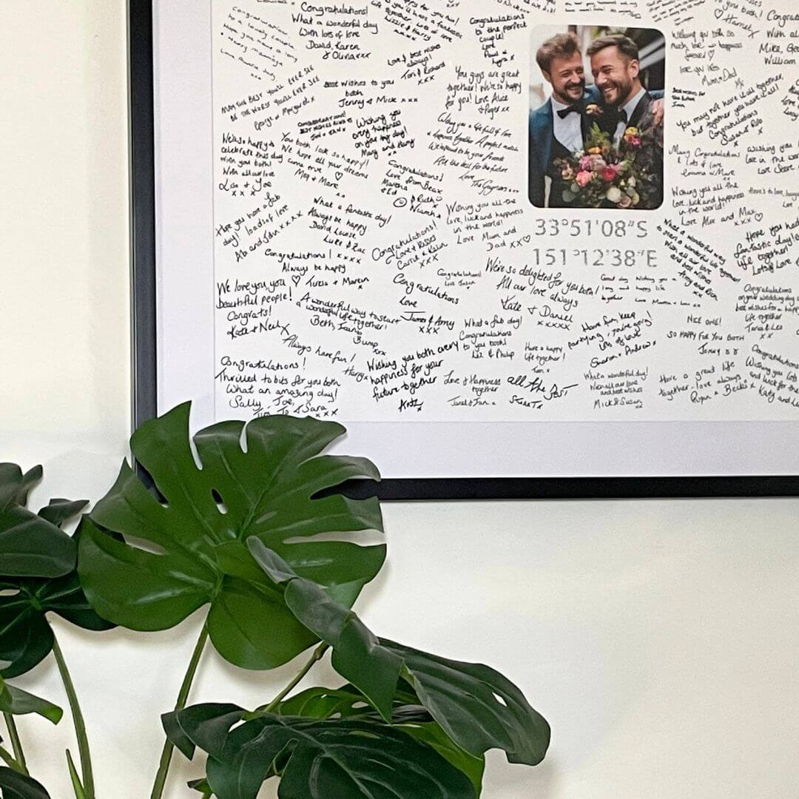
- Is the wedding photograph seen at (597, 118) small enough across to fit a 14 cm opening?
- yes
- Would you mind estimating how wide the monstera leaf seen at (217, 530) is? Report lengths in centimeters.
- 18.5 cm or so.
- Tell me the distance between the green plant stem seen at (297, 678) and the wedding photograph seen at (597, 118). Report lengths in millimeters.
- Around 416 mm.
